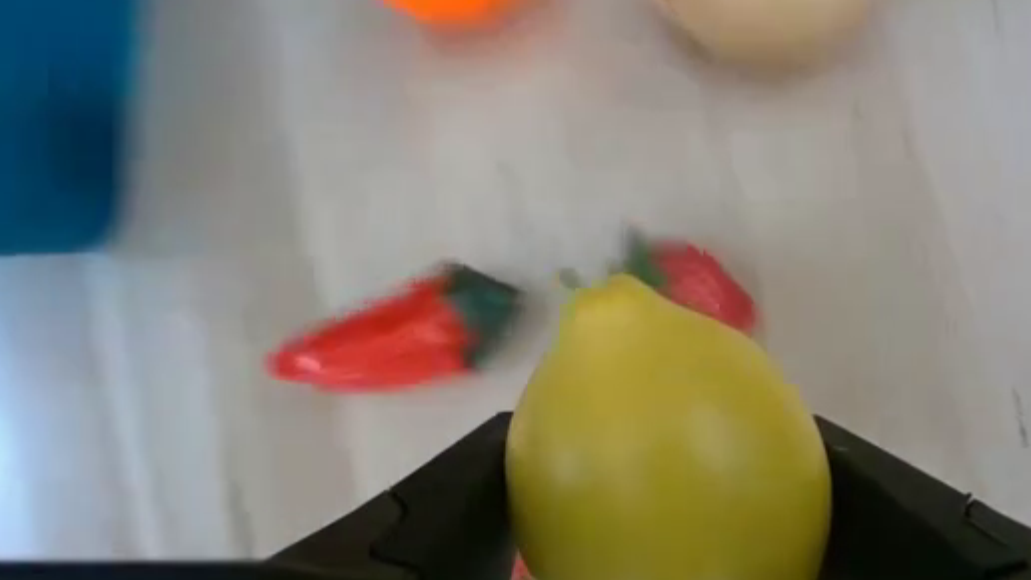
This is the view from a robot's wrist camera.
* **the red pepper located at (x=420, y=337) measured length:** 6 centimetres.
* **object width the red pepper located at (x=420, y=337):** 3 centimetres.
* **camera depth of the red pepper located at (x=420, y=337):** 17 centimetres.
